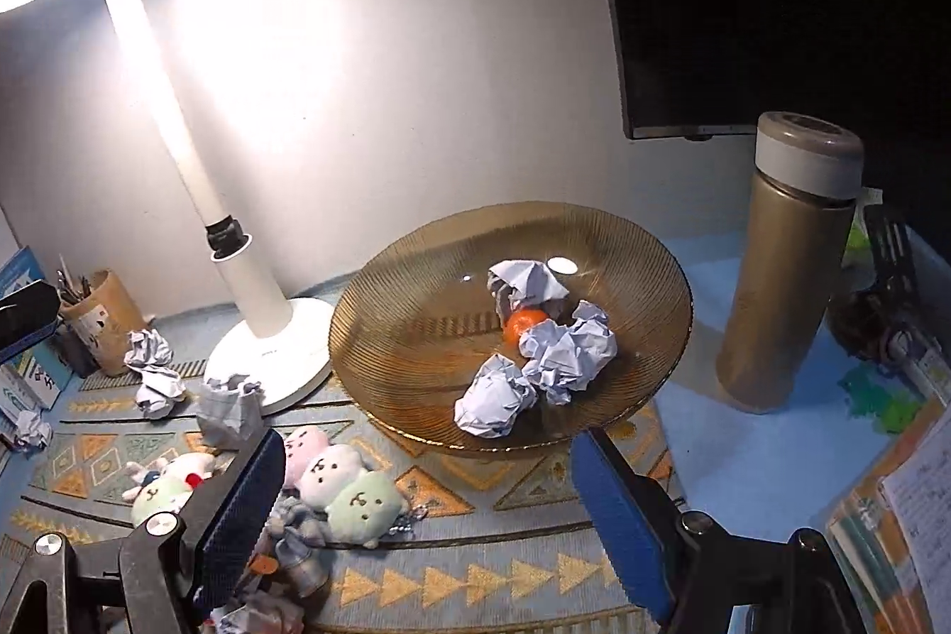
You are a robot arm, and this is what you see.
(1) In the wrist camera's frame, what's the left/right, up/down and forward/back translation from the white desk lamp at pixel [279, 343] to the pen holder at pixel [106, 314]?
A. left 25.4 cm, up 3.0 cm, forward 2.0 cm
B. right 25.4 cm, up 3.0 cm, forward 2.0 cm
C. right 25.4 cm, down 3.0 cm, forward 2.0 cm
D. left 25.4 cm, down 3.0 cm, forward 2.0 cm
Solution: A
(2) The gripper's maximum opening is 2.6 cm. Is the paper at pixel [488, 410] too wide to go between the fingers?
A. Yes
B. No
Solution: A
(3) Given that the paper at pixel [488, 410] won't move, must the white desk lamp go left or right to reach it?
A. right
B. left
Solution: A
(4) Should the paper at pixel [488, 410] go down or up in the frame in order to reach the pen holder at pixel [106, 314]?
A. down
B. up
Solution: B
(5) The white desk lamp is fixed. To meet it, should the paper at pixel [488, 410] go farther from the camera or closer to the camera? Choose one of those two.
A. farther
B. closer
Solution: A
